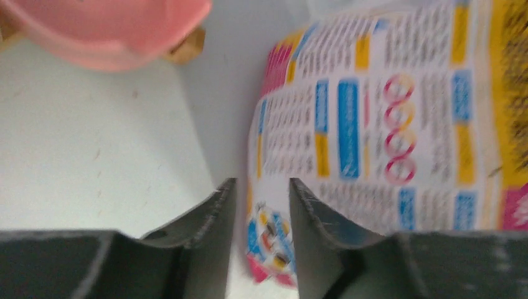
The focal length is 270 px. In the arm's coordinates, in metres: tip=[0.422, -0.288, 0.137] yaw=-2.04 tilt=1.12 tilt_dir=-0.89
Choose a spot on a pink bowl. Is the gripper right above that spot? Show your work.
Pink bowl: at (134, 34)
Going straight down, the gripper lands at: (172, 180)
Offset right in the picture ≈ -0.046 m
Offset up in the picture ≈ 0.111 m
Picture right, in the arm's axes = (cos(yaw), sin(yaw)) = (cos(-2.04), sin(-2.04)) = (-0.452, -0.892)
Picture up, in the arm's axes = (-sin(yaw), cos(yaw)) = (0.892, -0.452)
Move = offset right × picture right + offset up × picture up = -0.046 × (-0.452, -0.892) + 0.111 × (0.892, -0.452) = (0.120, -0.009) m
New position = tip + move = (0.422, -0.288) + (0.120, -0.009) = (0.542, -0.297) m
Length of the move = √(0.120² + (-0.009)²) = 0.120 m
Lined up (within 0.02 m)? 0.120 ≥ 0.02, so no
